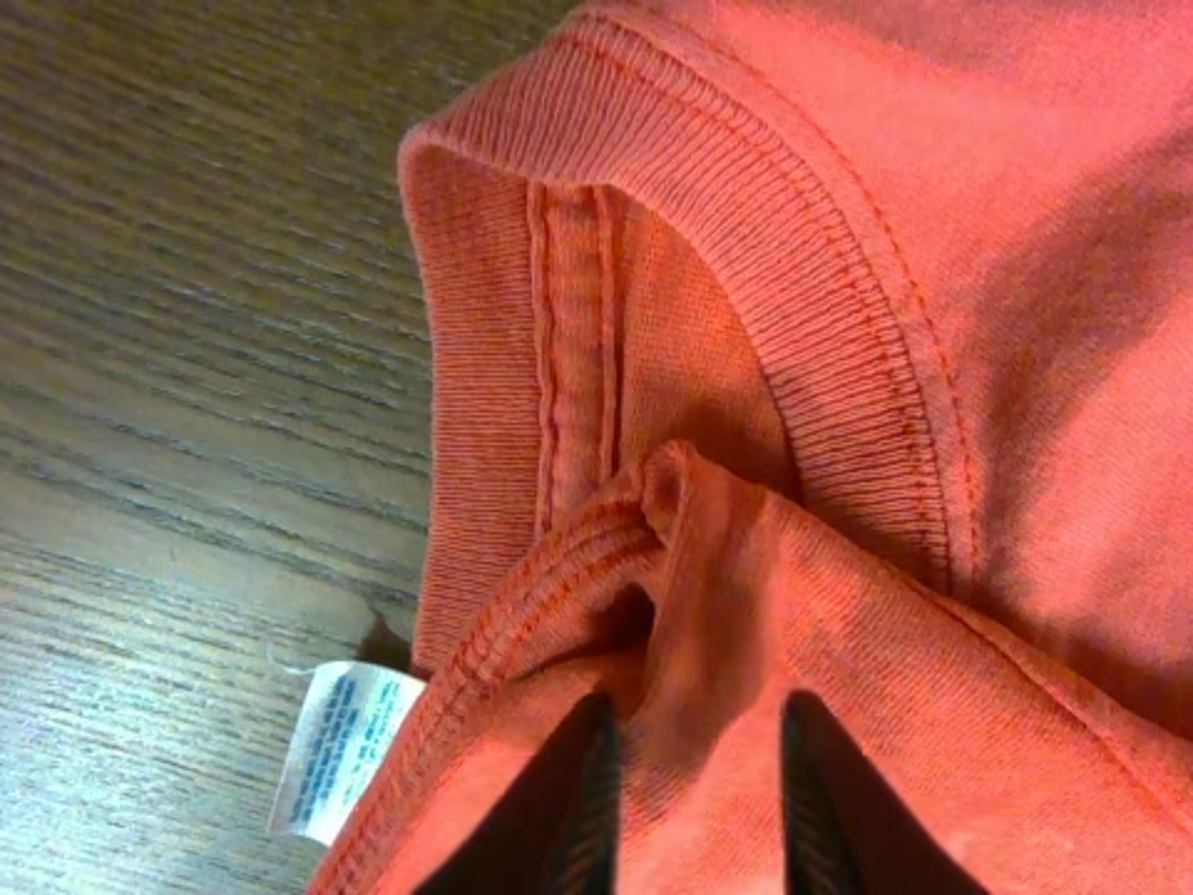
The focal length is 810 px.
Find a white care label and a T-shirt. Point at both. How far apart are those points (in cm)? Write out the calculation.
White care label: pixel (354, 742), depth ≈ 12.2 cm
T-shirt: pixel (1102, 297), depth ≈ 10.7 cm
Offset in the image plane ≈ 12.5 cm
Depth offset = 12.2 - 10.7 = 1.5 cm
Straight-line distance = √(offset in the image plane² + depth offset²) = √(12.5² + 1.5²) = 12.6 cm
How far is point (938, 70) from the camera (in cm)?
10.0
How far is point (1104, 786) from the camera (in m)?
0.110
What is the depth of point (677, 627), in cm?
10.4
